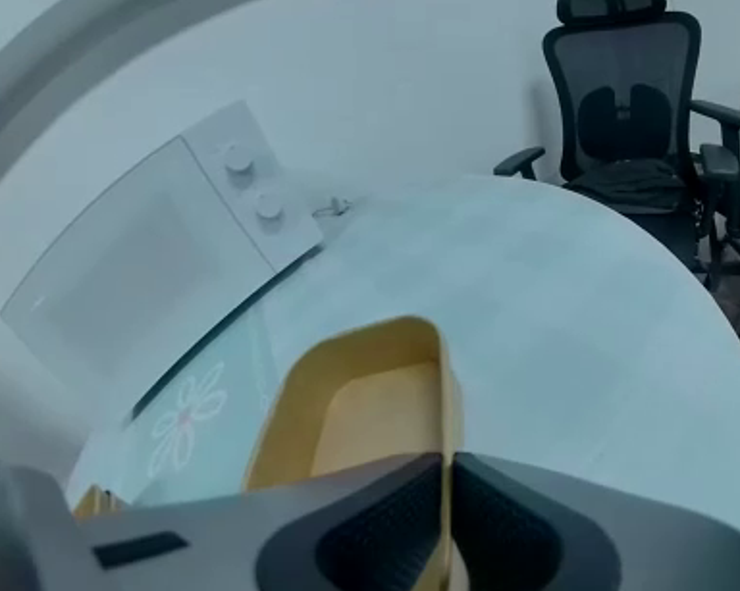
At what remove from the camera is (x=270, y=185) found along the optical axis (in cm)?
42.2

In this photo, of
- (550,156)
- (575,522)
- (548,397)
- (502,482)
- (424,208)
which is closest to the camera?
(575,522)

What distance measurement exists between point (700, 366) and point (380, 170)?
2.877 ft

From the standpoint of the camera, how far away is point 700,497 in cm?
5.4

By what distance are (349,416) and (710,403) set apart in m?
0.206

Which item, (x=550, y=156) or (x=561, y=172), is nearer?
(x=561, y=172)

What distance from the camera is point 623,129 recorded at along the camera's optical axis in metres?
0.639

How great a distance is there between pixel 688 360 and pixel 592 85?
1.074 meters

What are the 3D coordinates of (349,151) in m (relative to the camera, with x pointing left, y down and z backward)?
(0.070, -0.403, -0.798)

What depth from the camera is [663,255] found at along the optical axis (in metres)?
0.148

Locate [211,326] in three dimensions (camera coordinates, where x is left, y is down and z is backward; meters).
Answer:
(0.240, 0.043, -0.435)

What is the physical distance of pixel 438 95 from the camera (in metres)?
0.823

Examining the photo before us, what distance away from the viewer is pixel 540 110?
3.194 ft

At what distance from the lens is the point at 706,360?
0.284 feet

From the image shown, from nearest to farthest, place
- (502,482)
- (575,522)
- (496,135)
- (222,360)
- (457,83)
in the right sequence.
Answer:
(575,522), (502,482), (222,360), (457,83), (496,135)

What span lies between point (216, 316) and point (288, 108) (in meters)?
0.570

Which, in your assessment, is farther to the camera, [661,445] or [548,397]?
[548,397]

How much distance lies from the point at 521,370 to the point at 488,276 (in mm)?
104

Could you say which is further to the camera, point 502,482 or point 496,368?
point 496,368

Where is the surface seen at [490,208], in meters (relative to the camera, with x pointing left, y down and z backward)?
(-0.143, -0.110, -0.331)

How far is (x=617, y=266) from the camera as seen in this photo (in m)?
0.167

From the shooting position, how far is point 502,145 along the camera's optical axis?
37.96 inches

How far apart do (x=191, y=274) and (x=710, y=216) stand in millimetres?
1173
